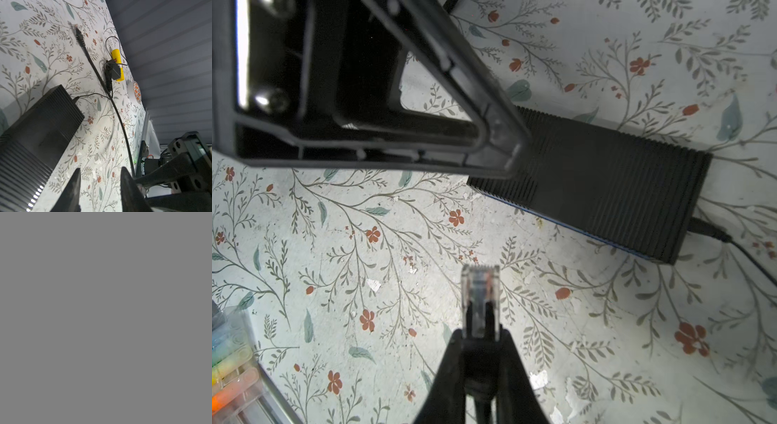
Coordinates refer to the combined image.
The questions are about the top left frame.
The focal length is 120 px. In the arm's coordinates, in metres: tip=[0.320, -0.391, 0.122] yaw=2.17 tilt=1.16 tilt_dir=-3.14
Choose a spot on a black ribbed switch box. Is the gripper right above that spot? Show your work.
Black ribbed switch box: at (26, 146)
Where the gripper would land: (44, 170)
Error right in the image ≈ -0.026 m
Error up in the image ≈ 0.022 m
Image right, in the arm's axes = (cos(yaw), sin(yaw)) = (cos(2.17), sin(2.17)) = (-0.564, 0.826)
Image up, in the arm's axes = (-sin(yaw), cos(yaw)) = (-0.826, -0.564)
Move = error right · image right + error up · image up = -0.026 · (-0.564, 0.826) + 0.022 · (-0.826, -0.564) = (-0.004, -0.034) m
Goal = tip + move = (0.320, -0.391) + (-0.004, -0.034) = (0.316, -0.425) m
Length of the move = √((-0.004)² + (-0.034)²) = 0.034 m
Lined up (within 0.02 m)? 0.034 ≥ 0.02, so no
